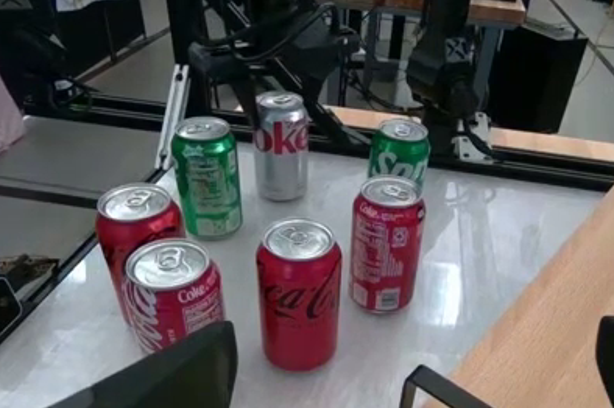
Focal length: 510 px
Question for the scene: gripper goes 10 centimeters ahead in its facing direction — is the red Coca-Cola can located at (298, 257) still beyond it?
Yes.
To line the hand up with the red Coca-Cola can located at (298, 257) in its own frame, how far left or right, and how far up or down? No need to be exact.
Left by 6 centimeters, down by 7 centimeters.
